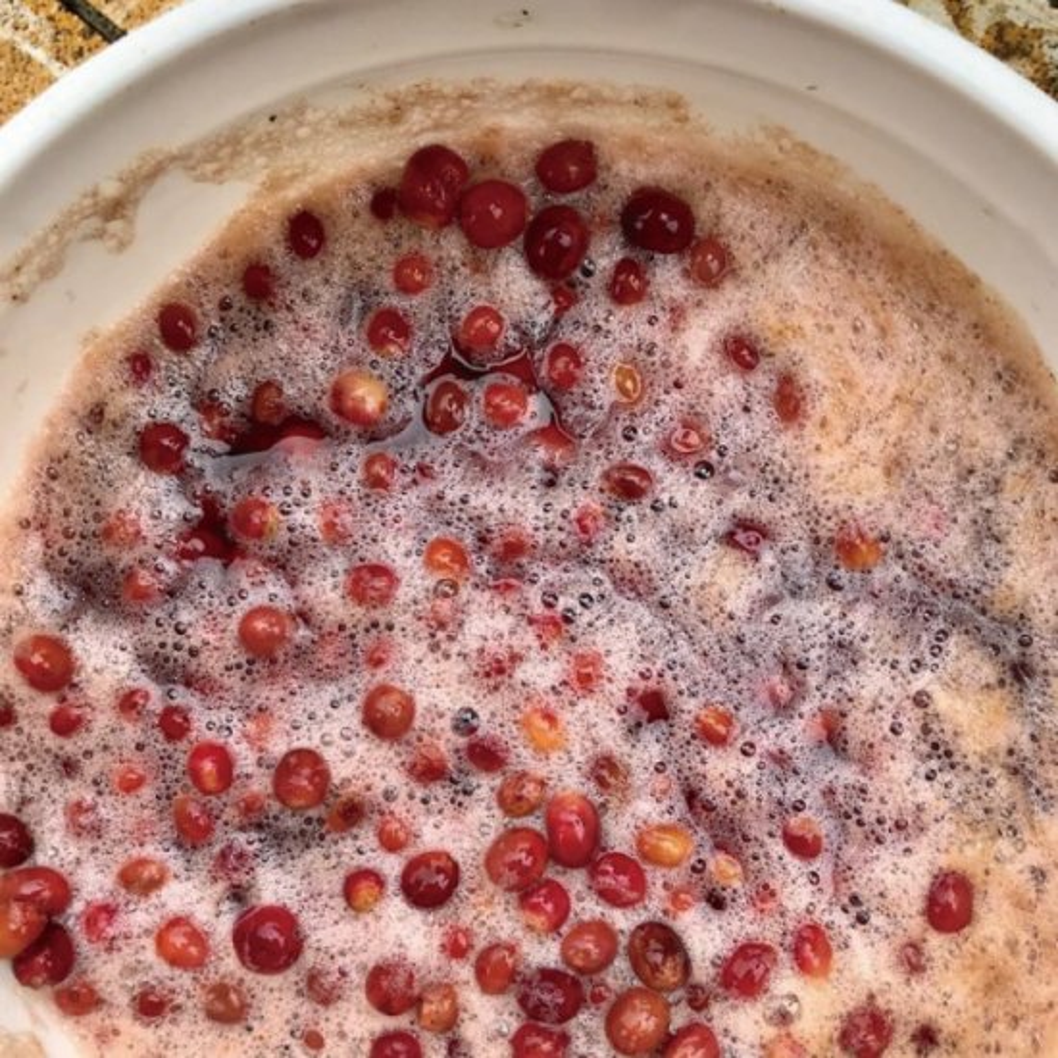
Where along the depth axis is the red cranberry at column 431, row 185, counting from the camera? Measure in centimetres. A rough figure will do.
52 cm
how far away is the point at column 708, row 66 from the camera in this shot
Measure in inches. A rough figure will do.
19 in
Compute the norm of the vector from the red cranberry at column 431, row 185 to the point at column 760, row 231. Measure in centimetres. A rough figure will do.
7 cm
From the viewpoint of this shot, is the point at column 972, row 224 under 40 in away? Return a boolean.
true
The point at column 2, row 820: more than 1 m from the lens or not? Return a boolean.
false
